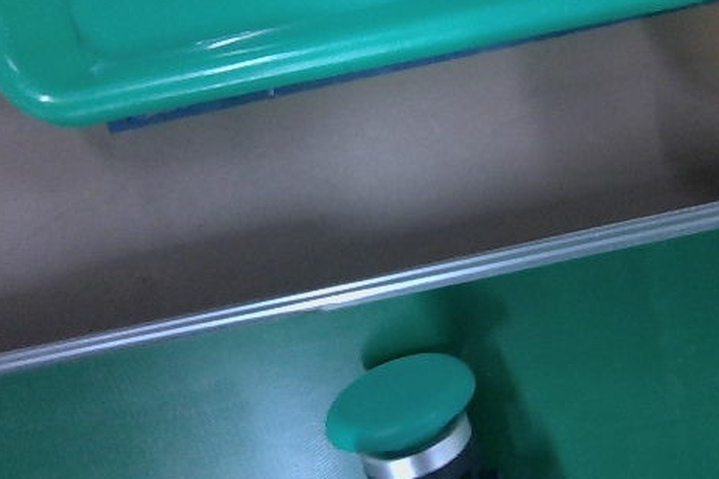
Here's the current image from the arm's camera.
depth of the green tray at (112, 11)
24.8cm
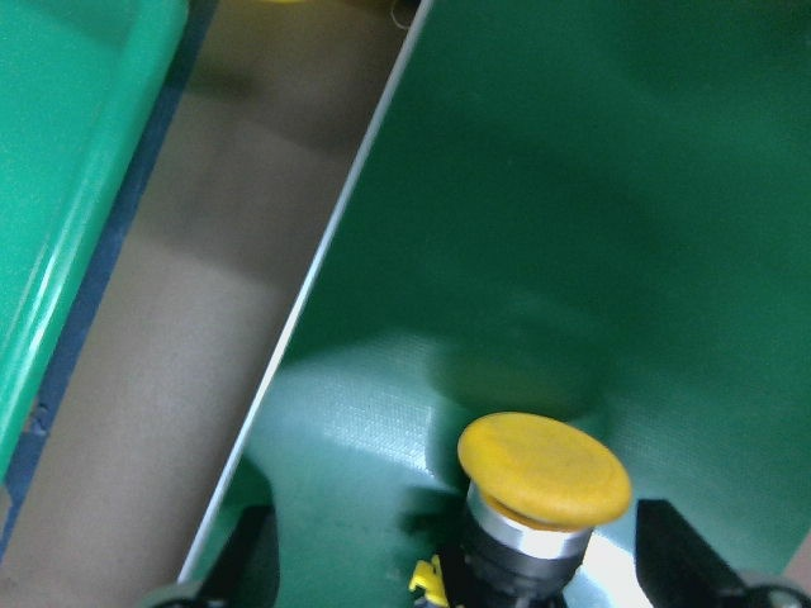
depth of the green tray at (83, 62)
17.8cm
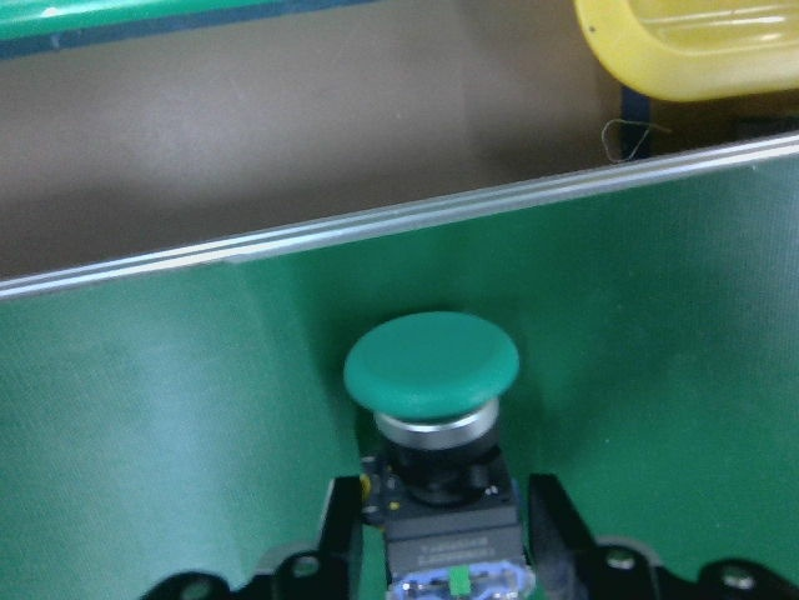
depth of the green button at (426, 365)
13.2cm
